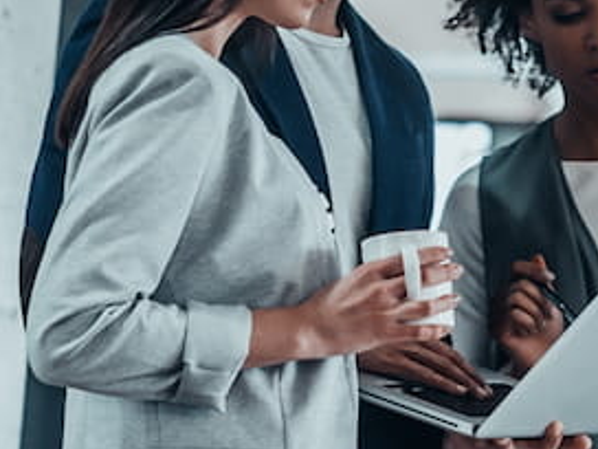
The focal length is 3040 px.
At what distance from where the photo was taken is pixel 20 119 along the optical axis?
382 centimetres

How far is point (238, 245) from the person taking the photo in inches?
89.5

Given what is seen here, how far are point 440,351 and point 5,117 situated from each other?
149 centimetres

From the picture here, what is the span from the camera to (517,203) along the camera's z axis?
2798 mm

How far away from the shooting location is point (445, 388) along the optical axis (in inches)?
95.1

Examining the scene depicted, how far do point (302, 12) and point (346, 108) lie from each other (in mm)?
166

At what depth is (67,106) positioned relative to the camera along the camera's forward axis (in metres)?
2.35

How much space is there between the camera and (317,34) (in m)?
2.52

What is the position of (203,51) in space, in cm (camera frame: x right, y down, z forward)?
(-7, -13, 228)

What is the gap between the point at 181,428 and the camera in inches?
87.6

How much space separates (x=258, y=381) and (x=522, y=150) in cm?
69

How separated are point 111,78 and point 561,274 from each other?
2.13 ft

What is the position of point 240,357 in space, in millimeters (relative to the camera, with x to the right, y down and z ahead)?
(-42, 96, 2185)

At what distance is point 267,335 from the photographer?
7.25 feet

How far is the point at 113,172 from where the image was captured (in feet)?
7.26

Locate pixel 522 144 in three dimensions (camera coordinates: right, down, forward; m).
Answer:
(0.21, -0.08, 2.87)

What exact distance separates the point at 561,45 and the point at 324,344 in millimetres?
708
